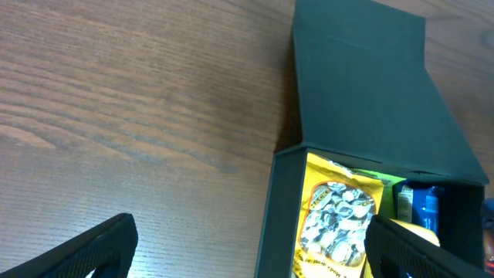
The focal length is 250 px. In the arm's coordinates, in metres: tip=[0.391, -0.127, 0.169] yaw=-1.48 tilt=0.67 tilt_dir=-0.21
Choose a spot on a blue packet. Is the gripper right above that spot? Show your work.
Blue packet: pixel (417, 199)
Going straight down, the gripper lands at: (208, 199)
Gap right in the image ≈ 0.223 m
Gap up in the image ≈ 0.003 m
Image right, in the arm's axes = (cos(yaw), sin(yaw)) = (cos(-1.48), sin(-1.48)) = (0.091, -0.996)
Image up, in the arm's axes = (-sin(yaw), cos(yaw)) = (0.996, 0.091)
Move = gap right × image right + gap up × image up = 0.223 × (0.091, -0.996) + 0.003 × (0.996, 0.091) = (0.023, -0.222) m
Target = tip + move = (0.391, -0.127) + (0.023, -0.222) = (0.414, -0.349) m
Length of the move = √(0.023² + (-0.222)²) = 0.223 m
Lined up (within 0.02 m)? 0.223 ≥ 0.02, so no
